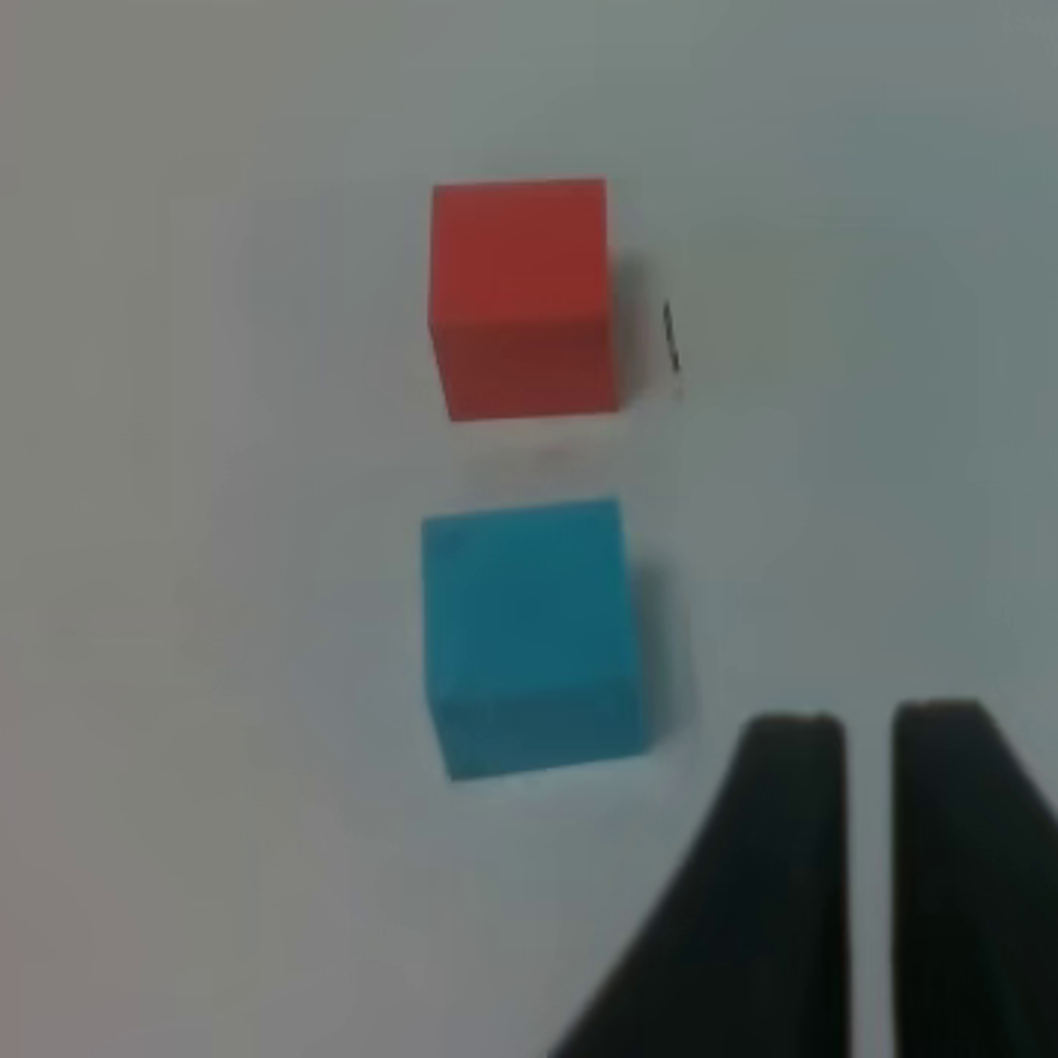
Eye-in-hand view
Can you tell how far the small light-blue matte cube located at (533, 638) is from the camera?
346 millimeters.
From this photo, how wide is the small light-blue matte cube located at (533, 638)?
41 millimeters.
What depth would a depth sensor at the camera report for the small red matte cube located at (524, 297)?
391 millimeters.
